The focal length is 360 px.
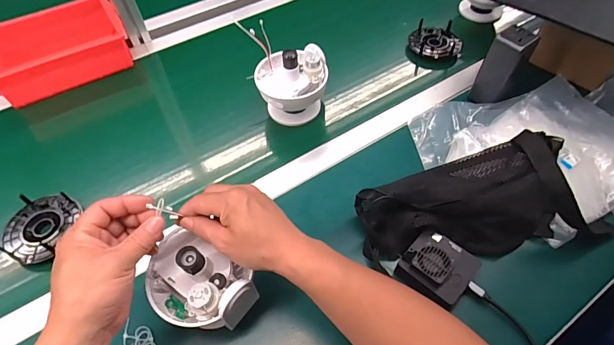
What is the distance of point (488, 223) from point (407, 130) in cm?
20.3

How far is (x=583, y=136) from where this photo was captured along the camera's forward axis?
1.748 feet

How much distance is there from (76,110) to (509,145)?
0.79 m

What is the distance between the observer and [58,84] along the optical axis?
66.8cm

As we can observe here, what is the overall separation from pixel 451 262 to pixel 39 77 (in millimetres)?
738

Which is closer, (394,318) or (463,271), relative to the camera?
(394,318)

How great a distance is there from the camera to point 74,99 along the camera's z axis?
710 millimetres

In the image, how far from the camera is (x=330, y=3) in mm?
829

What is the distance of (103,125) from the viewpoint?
816 millimetres

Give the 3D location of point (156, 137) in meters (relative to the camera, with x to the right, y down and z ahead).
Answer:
(-0.400, -0.092, 0.955)

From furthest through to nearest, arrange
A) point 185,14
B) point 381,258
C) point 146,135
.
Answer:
point 146,135 → point 185,14 → point 381,258

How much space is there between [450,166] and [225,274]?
0.33 m

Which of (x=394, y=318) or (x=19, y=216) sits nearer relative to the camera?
(x=394, y=318)

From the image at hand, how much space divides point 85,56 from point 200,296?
1.739ft

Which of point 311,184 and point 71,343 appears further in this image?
point 311,184

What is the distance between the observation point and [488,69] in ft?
1.86

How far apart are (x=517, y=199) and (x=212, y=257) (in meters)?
0.38

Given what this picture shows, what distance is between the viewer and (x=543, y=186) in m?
0.44

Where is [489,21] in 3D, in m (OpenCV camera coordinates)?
(0.396, -0.327, 0.779)

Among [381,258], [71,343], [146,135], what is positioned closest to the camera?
[71,343]

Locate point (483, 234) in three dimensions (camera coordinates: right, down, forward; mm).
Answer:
(223, 78, 457)

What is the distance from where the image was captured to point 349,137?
1.969 ft

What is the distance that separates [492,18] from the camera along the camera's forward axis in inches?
30.43
